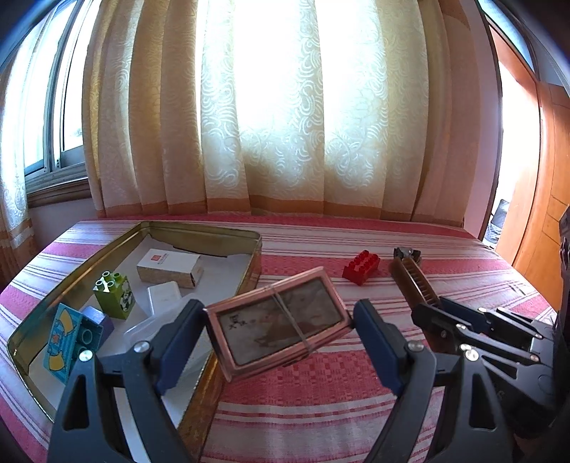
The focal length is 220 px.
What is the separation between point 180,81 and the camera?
0.965 feet

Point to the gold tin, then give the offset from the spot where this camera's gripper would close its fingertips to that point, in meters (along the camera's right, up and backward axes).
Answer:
(232, 235), offset (-0.062, 0.045, -0.156)

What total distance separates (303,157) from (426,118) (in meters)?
0.33

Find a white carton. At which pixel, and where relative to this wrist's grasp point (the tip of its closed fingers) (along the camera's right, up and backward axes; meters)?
[170, 266], offset (-0.125, 0.008, -0.099)

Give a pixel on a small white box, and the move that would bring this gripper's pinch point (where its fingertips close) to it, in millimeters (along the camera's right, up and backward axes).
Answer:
(164,296), offset (-115, -18, -62)

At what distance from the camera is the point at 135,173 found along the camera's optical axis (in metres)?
0.38

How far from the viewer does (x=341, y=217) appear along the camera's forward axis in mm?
497

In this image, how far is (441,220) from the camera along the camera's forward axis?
523 mm

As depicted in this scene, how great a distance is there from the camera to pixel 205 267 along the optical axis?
27.7 centimetres

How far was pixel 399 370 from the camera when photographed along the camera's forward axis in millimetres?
61

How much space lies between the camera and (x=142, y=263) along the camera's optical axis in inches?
9.00

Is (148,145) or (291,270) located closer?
(291,270)

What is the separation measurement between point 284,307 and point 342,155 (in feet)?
1.36

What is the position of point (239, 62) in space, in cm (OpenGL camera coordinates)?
(-7.9, 36.5, -32.0)

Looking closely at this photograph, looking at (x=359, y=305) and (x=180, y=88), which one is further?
(x=180, y=88)

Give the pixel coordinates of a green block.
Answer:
(114, 294)

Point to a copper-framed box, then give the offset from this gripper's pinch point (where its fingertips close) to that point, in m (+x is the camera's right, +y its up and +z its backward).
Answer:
(276, 322), offset (-0.001, -0.004, 0.028)

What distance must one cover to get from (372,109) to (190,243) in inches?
16.89

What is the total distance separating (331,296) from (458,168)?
2.032 ft

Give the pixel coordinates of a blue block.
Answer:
(77, 340)

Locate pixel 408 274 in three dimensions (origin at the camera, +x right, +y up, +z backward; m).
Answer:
(0.108, -0.026, -0.157)

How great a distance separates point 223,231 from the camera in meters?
0.29

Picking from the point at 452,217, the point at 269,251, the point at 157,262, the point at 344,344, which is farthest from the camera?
the point at 452,217
